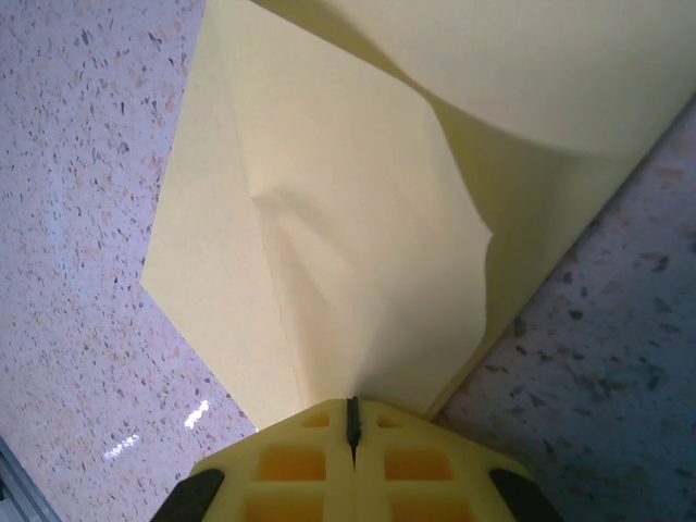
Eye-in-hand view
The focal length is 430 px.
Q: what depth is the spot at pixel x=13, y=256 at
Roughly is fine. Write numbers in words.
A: Twenty-one centimetres.
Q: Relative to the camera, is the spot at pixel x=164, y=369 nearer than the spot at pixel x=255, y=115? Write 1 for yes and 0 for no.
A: 0
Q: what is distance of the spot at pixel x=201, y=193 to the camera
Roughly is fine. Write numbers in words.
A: Eleven centimetres.
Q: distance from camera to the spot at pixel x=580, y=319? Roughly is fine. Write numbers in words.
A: Six centimetres.
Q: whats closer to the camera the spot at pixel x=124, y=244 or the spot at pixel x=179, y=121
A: The spot at pixel x=179, y=121.
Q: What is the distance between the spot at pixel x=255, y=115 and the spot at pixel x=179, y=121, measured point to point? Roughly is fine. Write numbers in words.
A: Three centimetres.
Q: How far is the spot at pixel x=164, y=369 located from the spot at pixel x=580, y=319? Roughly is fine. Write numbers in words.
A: Thirteen centimetres.
